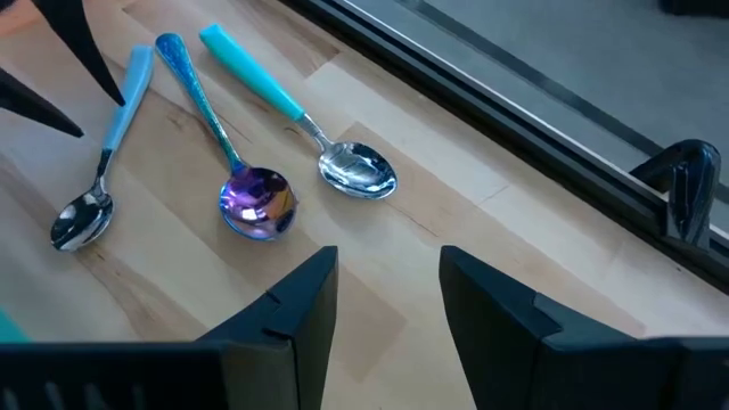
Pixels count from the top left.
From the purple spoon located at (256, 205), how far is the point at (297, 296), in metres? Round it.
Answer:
0.14 metres
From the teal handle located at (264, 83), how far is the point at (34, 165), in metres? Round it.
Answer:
0.16 metres
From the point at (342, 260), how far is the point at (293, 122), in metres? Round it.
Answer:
0.11 metres
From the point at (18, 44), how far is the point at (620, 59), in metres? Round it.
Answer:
1.86 metres
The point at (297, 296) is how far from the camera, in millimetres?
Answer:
74 millimetres
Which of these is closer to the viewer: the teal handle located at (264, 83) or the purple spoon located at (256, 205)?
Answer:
the purple spoon
